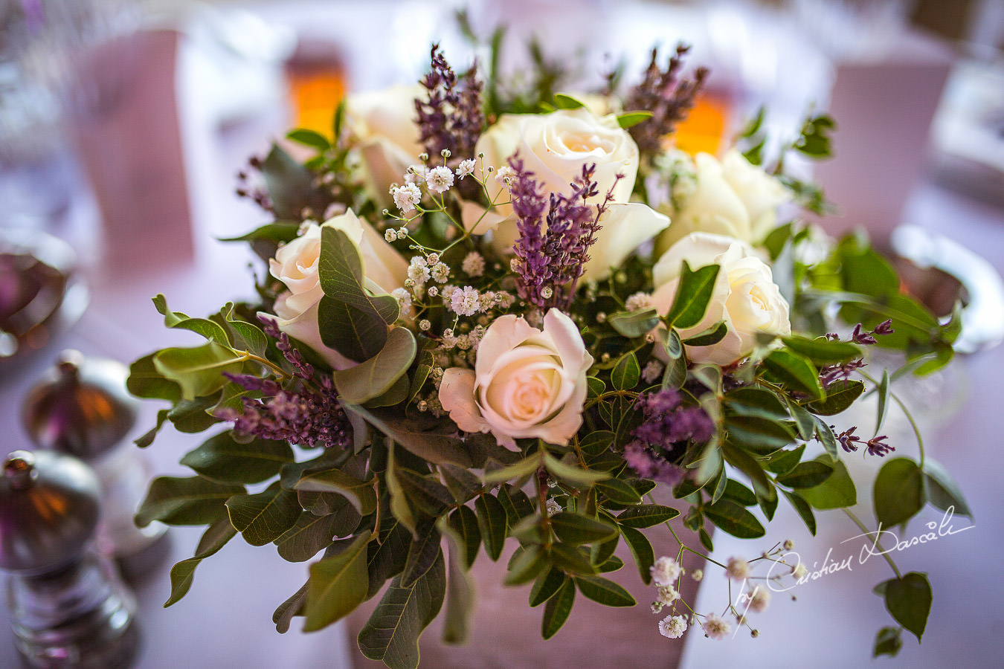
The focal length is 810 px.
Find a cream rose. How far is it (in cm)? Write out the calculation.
Pixel: (558, 169)
Edge pixels: (482, 135), (665, 227)
Span in pixels = √((665 - 482)² + (227 - 135)²) = 205 px
Actual span ≈ 7.7 cm
Distance from the camera = focal length · actual span / span in pixels = 810 · 7.7 / 205 = 30.4 cm
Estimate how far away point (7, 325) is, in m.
0.556
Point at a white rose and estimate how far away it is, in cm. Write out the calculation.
Pixel: (309, 278)
Edge pixels: (280, 326), (375, 232)
Span in pixels = √((375 - 280)² + (326 - 232)²) = 134 px
Actual span ≈ 4.8 cm
Distance from the camera = focal length · actual span / span in pixels = 810 · 4.8 / 134 = 29.0 cm
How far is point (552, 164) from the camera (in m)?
0.294
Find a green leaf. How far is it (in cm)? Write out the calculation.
Pixel: (238, 459)
Edge pixels: (181, 459), (292, 459)
Span in pixels = 292 - 181 = 111 px
Actual span ≈ 4.3 cm
Distance from the camera = focal length · actual span / span in pixels = 810 · 4.3 / 111 = 31.4 cm
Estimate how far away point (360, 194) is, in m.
0.391
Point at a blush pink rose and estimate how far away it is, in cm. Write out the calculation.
Pixel: (522, 381)
Edge pixels: (450, 415), (584, 351)
Span in pixels = √((584 - 450)² + (415 - 351)²) = 148 px
Actual span ≈ 4.9 cm
Distance from the camera = focal length · actual span / span in pixels = 810 · 4.9 / 148 = 26.8 cm
